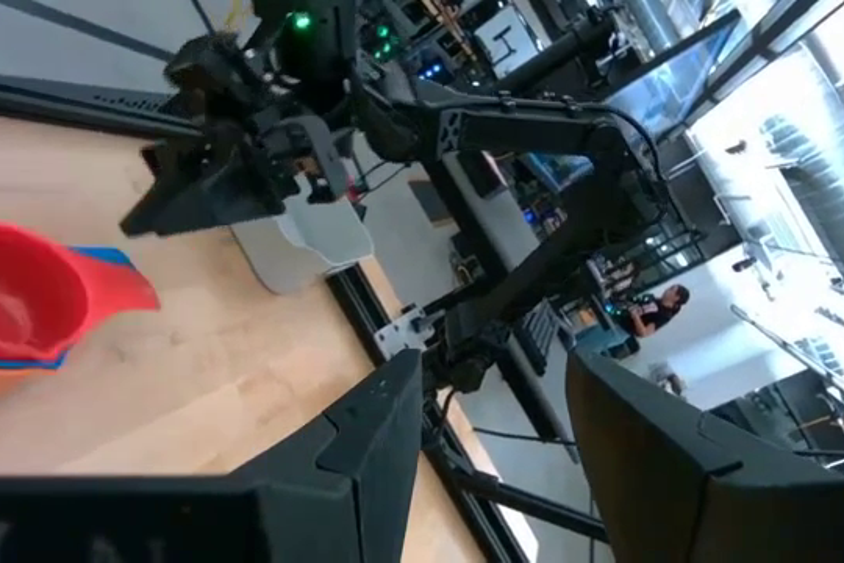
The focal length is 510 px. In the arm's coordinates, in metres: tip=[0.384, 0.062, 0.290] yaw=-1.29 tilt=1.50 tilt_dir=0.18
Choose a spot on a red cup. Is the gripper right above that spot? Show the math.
Red cup: pixel (30, 294)
Where the gripper would land: below the picture
Offset right in the picture ~ -0.082 m
Offset up in the picture ~ 0.159 m
Picture right, in the arm's axes = (cos(yaw), sin(yaw)) = (cos(-1.29), sin(-1.29)) = (0.277, -0.961)
Picture up, in the arm's axes = (-sin(yaw), cos(yaw)) = (0.961, 0.277)
Move = offset right * picture right + offset up * picture up = -0.082 * (0.277, -0.961) + 0.159 * (0.961, 0.277) = (0.130, 0.123) m
Target = tip + move = (0.384, 0.062) + (0.130, 0.123) = (0.514, 0.185) m
Distance to move = sqrt(0.130**2 + 0.123**2) = 0.179 m
Lined up (within 0.02 m)? 0.179 >= 0.02, so no
